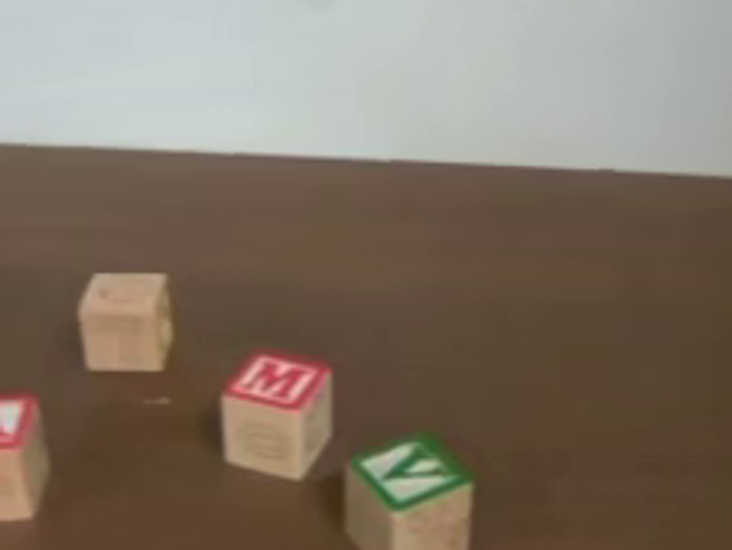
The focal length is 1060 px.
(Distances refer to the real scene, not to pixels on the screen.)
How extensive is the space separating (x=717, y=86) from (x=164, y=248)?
0.326 meters

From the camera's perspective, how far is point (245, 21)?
609mm

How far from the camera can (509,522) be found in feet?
1.187

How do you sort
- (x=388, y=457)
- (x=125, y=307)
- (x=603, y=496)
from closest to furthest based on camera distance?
1. (x=388, y=457)
2. (x=603, y=496)
3. (x=125, y=307)

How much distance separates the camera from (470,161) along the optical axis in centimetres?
64.2

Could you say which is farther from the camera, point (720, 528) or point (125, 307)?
point (125, 307)

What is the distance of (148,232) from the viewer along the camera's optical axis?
0.551 m

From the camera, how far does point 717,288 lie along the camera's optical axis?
0.510 meters

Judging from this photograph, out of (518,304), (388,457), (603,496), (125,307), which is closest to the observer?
(388,457)

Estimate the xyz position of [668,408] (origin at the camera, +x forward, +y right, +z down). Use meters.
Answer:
(0.421, 0.122, 0.054)

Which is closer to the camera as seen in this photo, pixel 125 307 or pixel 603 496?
pixel 603 496

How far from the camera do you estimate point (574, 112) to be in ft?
2.033

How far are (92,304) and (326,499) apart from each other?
130mm

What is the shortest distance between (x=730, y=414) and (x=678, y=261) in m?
0.129

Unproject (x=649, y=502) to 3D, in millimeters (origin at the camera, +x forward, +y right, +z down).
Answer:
(371, 100, 81)

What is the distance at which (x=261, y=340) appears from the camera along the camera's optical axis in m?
0.462

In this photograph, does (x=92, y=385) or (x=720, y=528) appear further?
(x=92, y=385)

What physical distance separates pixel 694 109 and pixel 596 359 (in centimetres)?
22.8

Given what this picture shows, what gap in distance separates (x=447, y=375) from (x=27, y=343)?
181 mm

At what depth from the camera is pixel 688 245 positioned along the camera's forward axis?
549mm

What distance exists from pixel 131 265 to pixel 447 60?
0.220 meters

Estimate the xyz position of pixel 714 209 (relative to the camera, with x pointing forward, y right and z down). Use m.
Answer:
(0.586, 0.195, -0.036)

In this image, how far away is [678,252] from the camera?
541mm
